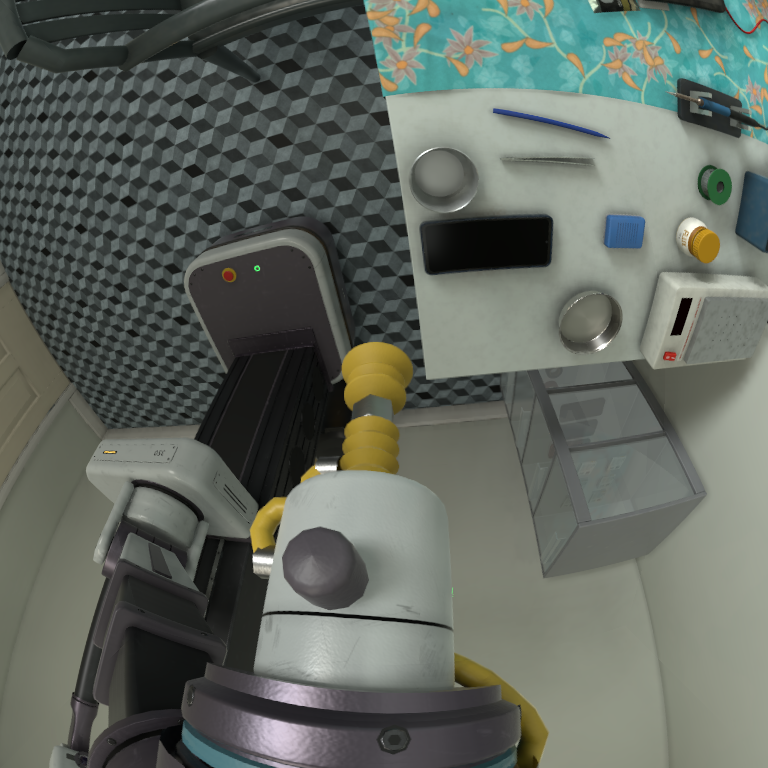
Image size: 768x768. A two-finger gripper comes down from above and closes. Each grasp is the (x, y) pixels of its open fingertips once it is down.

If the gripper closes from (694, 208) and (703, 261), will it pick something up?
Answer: Yes

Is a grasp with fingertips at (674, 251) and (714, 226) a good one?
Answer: Yes

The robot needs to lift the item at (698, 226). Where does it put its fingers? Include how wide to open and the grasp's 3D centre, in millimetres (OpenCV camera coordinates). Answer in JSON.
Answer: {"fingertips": [[684, 260], [704, 216]], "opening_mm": 75, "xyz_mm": [436, -204, 337]}

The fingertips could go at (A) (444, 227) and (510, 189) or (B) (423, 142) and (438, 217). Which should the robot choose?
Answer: B

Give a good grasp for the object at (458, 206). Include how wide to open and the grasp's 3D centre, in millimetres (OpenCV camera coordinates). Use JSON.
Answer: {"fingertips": [[408, 198], [475, 156]], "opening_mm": 90, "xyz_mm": [63, -224, 340]}

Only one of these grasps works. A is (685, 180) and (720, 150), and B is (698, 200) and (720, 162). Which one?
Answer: B

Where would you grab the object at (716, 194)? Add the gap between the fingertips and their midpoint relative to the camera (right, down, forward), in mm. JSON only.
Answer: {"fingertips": [[706, 206], [716, 160]], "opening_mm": 74, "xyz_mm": [456, -279, 290]}

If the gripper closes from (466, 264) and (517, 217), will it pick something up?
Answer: No

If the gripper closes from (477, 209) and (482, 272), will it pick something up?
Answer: Yes

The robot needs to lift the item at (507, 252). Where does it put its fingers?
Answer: [[485, 207], [488, 273]]

